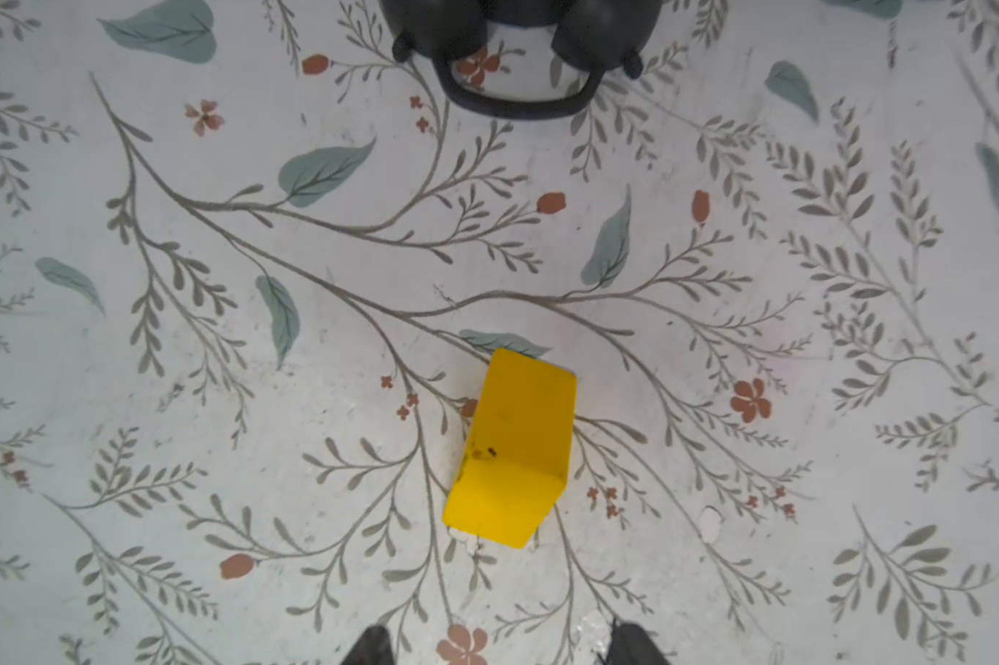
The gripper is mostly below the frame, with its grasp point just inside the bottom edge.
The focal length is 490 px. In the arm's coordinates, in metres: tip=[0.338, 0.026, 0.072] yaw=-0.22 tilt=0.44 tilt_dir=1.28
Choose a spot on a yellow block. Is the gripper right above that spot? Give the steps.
Yellow block: at (513, 478)
Going straight down, the gripper lands at: (499, 539)
Gap right in the image ≈ 0.004 m
Gap up in the image ≈ 0.022 m
Image right, in the arm's axes = (cos(yaw), sin(yaw)) = (cos(-0.22), sin(-0.22)) = (0.976, -0.218)
Image up, in the arm's axes = (-sin(yaw), cos(yaw)) = (0.218, 0.976)
Move = gap right × image right + gap up × image up = 0.004 × (0.976, -0.218) + 0.022 × (0.218, 0.976) = (0.009, 0.021) m
New position = tip + move = (0.338, 0.026) + (0.009, 0.021) = (0.347, 0.047) m
Length of the move = √(0.009² + 0.021²) = 0.023 m
Lined up (within 0.02 m)? 0.023 ≥ 0.02, so no
